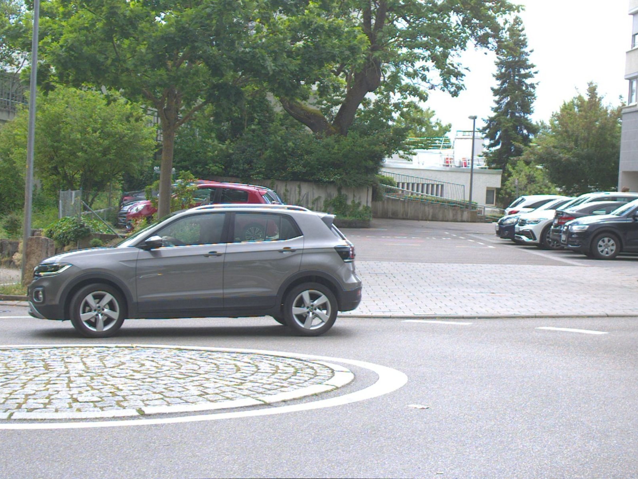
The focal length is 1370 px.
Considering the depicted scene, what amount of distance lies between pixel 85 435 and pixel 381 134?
44336mm

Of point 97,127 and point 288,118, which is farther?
point 288,118

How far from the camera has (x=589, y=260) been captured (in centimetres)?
3252

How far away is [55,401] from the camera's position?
10.3 meters

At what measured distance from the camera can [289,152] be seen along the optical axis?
50.3 meters

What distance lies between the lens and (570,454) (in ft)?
28.7

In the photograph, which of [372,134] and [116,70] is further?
[372,134]

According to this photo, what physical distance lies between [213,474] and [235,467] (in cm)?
30

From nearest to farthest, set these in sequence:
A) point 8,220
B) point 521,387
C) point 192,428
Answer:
1. point 192,428
2. point 521,387
3. point 8,220

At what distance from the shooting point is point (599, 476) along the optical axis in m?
8.03

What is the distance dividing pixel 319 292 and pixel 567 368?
3.90m

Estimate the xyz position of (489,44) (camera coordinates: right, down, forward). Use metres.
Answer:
(6.82, -7.76, 54.88)

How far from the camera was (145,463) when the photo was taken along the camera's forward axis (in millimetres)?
8180

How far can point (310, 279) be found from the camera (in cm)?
1640

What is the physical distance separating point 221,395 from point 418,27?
1747 inches

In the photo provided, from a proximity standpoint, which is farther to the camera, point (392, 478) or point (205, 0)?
point (205, 0)

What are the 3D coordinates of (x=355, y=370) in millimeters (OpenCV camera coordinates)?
(337, 1206, 12660)

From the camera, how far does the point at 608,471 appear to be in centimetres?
810

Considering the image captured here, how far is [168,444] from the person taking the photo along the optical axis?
8.82 meters

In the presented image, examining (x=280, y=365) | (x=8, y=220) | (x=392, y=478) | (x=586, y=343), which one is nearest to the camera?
(x=392, y=478)

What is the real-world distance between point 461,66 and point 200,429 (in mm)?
48842

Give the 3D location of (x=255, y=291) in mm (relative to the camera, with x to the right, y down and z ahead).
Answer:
(-762, 622, 16285)

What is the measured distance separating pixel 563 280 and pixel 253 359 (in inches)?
511
